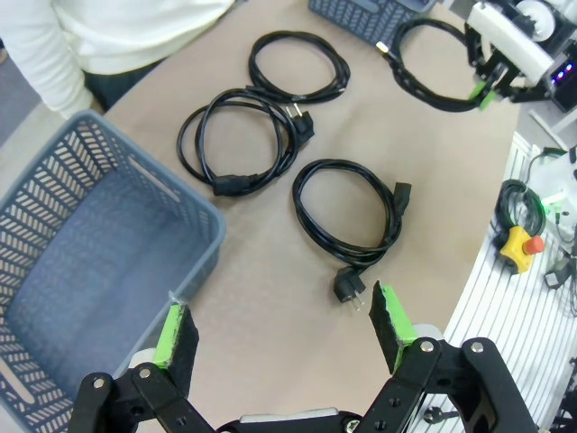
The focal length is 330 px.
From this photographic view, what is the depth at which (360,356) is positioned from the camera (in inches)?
15.31

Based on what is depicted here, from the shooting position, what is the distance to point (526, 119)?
183.5cm

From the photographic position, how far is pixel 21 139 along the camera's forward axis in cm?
120.5

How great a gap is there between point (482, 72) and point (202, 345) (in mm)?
460

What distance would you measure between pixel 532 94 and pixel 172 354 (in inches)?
15.28

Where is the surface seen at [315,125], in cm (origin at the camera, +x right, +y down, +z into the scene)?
(3.8, -14.4, 47.8)

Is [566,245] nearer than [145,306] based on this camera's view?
No

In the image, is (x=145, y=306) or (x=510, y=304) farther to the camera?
(x=510, y=304)

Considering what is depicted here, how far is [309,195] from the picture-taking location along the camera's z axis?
0.442 meters

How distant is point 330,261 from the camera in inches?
16.54

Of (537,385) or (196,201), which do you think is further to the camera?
(537,385)

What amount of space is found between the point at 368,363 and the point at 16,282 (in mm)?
483

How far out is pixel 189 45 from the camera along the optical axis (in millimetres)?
494

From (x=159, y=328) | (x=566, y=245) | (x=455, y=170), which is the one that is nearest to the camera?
(x=159, y=328)

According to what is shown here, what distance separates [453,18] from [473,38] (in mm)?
545

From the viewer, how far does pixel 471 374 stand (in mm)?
84

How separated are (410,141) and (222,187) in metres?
0.314

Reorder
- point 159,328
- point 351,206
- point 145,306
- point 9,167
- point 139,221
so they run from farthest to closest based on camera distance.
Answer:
point 9,167
point 351,206
point 139,221
point 145,306
point 159,328

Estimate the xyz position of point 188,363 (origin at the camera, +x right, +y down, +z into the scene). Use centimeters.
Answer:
(-3.9, 5.5, 11.6)

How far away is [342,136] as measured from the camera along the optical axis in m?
0.479

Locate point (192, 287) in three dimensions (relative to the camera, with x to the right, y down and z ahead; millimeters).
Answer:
(-98, 66, 315)

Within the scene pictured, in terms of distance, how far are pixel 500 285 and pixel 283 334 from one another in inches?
20.73

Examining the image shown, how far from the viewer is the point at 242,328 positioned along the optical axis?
379 millimetres
